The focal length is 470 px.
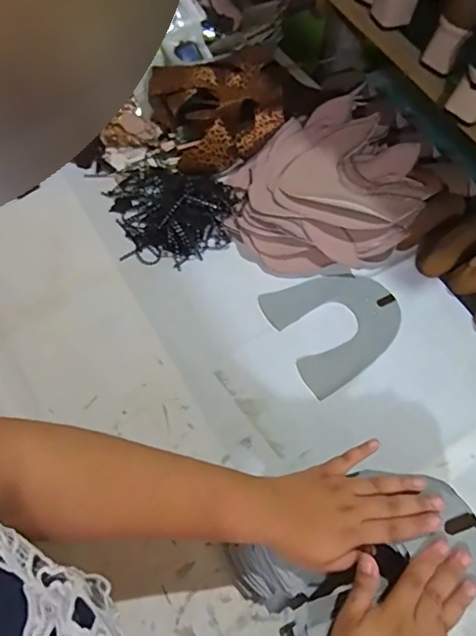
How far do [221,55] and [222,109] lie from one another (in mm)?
138

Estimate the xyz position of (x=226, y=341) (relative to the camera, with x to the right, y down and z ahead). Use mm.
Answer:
(-14, 28, 565)

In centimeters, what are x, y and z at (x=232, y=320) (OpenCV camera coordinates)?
(-0.6, 0.3, 57.8)

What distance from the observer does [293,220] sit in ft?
1.977

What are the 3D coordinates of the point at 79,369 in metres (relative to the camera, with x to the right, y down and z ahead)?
(-0.179, 0.058, 0.531)

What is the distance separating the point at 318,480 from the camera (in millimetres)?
413

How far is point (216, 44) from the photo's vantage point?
2.497 ft

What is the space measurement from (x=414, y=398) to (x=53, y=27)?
0.647 meters

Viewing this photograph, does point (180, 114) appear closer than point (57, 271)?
No

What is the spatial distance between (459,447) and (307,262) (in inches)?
11.03

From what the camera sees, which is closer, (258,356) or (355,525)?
(355,525)

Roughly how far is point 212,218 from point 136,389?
0.831ft

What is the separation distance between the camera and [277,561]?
406 millimetres

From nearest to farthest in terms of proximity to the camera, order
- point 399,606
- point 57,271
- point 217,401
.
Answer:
point 399,606
point 217,401
point 57,271

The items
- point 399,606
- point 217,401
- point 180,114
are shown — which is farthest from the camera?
point 180,114

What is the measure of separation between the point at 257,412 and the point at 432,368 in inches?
8.63

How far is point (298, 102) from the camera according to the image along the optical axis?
2.353 ft

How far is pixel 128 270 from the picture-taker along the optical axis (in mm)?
609

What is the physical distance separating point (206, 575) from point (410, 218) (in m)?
0.479

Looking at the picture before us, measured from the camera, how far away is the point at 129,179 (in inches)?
26.89

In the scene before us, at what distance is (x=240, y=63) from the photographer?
702 mm

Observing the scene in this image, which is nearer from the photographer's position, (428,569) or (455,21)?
(428,569)

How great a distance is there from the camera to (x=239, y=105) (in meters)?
0.658
